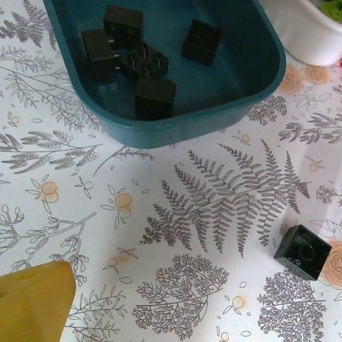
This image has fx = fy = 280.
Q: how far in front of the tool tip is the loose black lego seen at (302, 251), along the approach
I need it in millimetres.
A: Still 99 millimetres.
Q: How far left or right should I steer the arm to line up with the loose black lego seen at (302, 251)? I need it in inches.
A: From here, 2.9 inches to the right.
